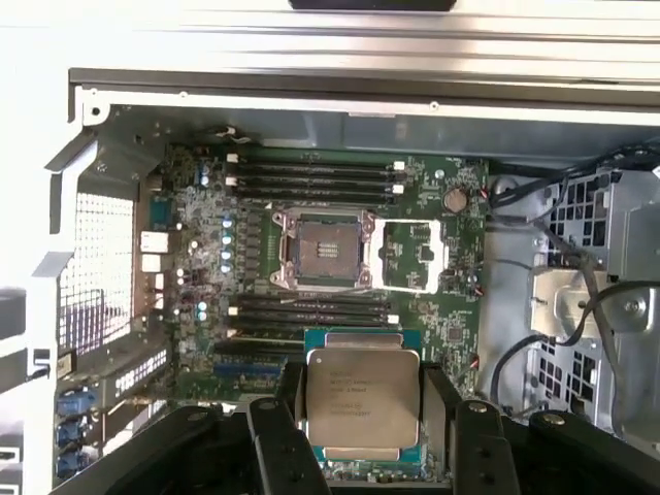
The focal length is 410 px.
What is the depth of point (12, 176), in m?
0.40
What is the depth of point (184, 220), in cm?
37.6
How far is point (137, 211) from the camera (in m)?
0.34
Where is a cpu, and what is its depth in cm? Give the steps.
Pixel: (363, 396)
Edges: (362, 460), (364, 332)
Apparent size = sqrt((364 - 362)^2 + (460 - 332)^2) = 128 px
Actual size ≈ 4.9 cm
Depth = focal length * actual size / apparent size = 410 * 4.9 / 128 = 15.7 cm
